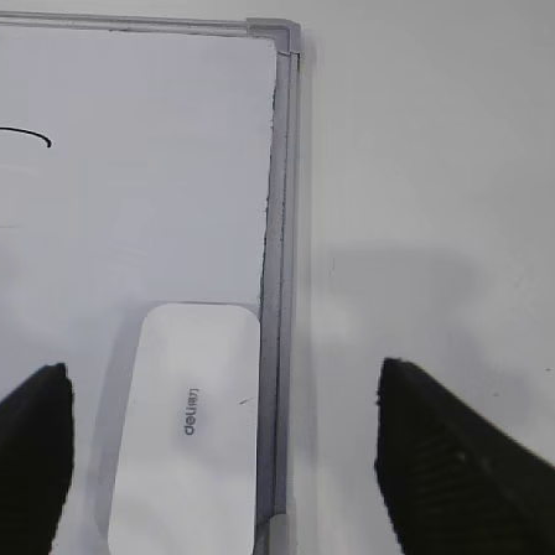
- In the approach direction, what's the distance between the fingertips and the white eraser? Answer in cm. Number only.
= 11.8
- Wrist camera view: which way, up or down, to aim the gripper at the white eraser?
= down
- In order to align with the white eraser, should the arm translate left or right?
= left
